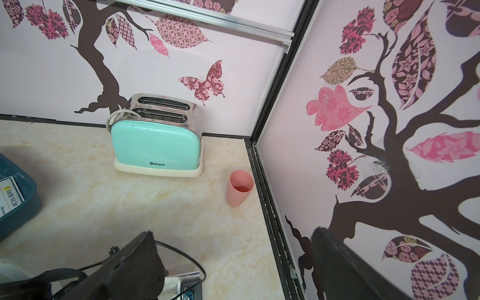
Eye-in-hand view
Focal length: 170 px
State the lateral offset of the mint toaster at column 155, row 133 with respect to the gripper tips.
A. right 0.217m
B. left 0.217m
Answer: B
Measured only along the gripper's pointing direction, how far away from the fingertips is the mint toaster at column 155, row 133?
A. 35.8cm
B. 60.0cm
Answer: A
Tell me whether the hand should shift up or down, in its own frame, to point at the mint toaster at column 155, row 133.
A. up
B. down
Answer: B
